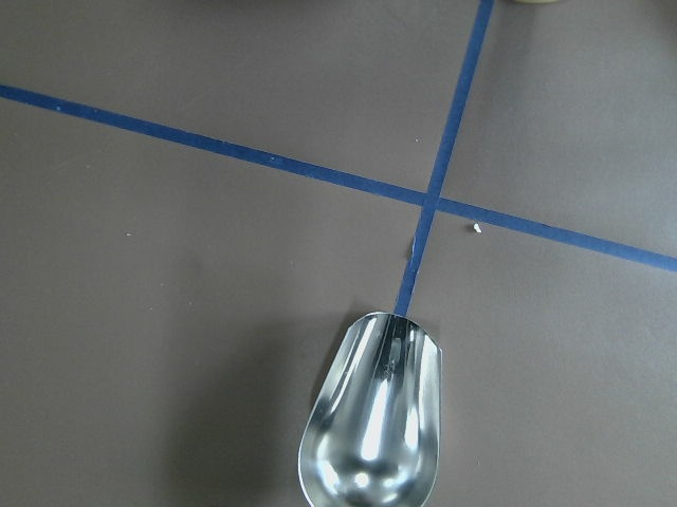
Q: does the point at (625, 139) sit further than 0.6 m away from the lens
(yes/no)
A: no
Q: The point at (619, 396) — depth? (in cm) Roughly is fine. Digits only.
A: 37
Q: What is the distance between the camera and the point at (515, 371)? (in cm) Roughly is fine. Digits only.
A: 37
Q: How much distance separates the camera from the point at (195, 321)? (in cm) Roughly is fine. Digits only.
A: 37
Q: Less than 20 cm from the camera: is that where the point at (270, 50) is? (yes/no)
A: no
